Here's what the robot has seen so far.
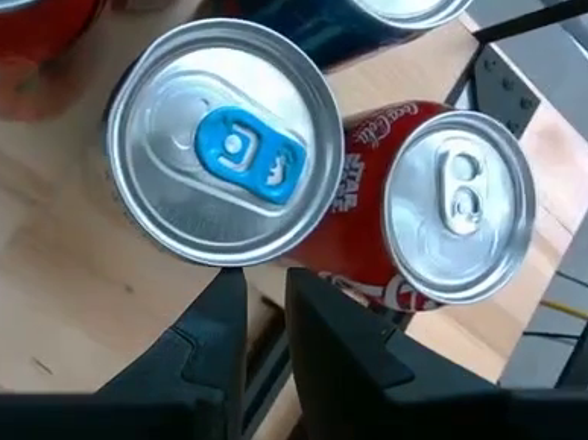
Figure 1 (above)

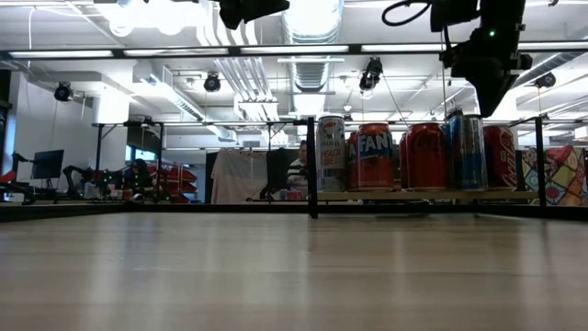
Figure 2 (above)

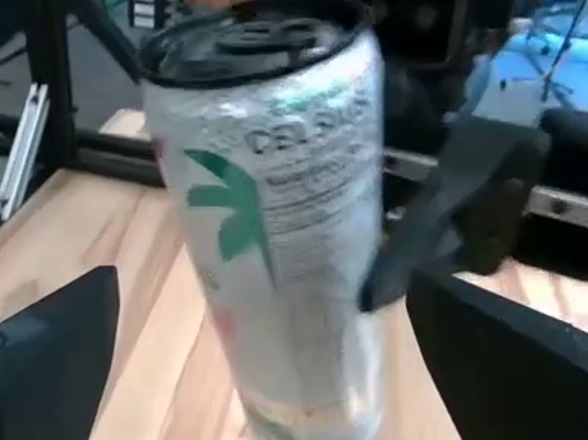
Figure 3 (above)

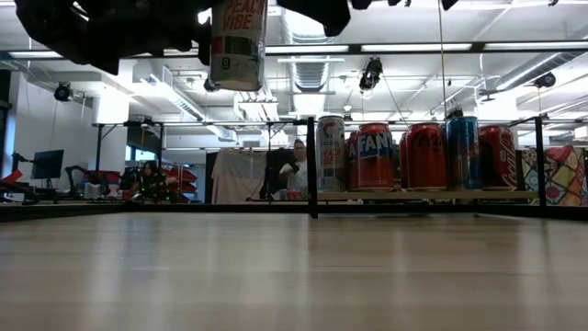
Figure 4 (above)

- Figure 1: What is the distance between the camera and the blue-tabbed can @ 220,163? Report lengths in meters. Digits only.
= 0.098
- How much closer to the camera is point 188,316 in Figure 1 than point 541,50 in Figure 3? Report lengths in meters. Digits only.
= 3.933
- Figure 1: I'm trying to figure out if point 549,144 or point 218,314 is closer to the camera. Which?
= point 218,314
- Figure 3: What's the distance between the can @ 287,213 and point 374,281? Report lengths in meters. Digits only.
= 0.035
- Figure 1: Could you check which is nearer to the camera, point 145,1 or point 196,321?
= point 196,321
